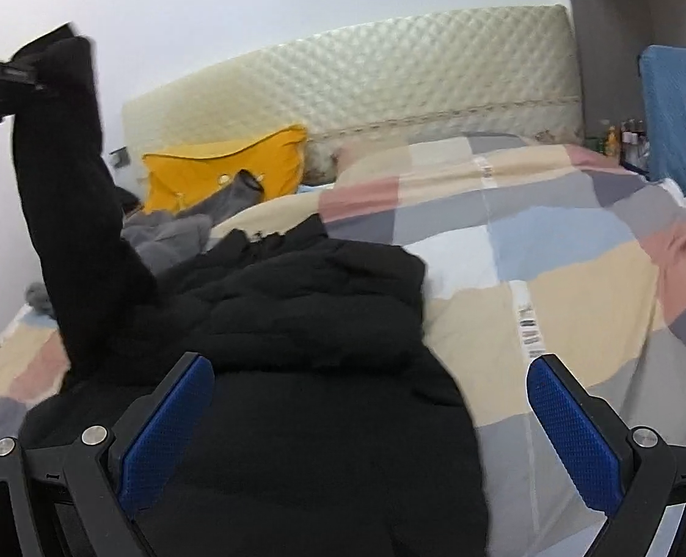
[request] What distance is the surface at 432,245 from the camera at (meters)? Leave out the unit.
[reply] 0.637
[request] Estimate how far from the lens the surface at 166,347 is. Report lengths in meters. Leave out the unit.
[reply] 0.440
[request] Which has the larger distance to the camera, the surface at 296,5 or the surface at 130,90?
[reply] surface at 130,90
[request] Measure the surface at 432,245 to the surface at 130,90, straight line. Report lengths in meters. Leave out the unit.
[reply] 1.461
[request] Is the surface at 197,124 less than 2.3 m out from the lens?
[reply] Yes
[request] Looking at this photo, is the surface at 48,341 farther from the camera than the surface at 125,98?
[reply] No
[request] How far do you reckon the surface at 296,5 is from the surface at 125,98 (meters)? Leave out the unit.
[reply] 0.847
